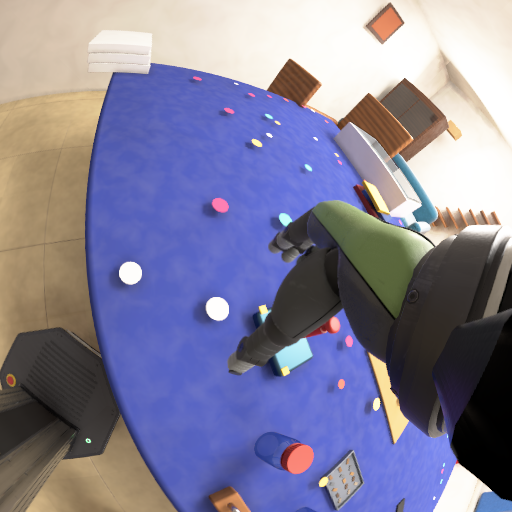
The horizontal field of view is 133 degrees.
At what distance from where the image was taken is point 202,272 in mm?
426

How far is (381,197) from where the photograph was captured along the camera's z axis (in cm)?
101.1

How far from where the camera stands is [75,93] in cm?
124.4

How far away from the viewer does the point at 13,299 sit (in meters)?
0.600

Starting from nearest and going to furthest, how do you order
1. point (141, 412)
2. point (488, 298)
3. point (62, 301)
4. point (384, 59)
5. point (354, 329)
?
1. point (488, 298)
2. point (354, 329)
3. point (141, 412)
4. point (62, 301)
5. point (384, 59)

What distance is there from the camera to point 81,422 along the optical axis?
441 mm

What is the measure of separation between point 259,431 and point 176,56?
2.710 m

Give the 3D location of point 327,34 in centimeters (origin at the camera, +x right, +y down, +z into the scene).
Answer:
(83.6, -258.9, 155.1)

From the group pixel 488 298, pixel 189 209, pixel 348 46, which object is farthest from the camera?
pixel 348 46

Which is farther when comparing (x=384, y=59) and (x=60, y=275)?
(x=384, y=59)

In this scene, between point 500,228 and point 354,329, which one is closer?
point 500,228

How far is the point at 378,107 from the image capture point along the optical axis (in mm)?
1399

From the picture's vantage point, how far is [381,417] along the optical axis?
478mm

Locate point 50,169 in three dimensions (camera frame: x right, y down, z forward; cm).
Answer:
(-136.8, -57.6, 93.6)

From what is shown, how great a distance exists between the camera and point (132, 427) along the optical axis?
0.238 m

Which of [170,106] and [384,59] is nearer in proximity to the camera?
[170,106]

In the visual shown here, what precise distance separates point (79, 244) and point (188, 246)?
3.084ft

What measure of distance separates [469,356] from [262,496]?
528 mm

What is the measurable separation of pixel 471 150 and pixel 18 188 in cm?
600.8

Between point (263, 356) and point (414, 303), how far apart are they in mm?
98

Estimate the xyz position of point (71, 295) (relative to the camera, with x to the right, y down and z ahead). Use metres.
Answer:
(-0.900, 0.193, 0.803)

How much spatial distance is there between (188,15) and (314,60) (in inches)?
63.22

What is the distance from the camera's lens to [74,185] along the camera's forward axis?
1.007 m
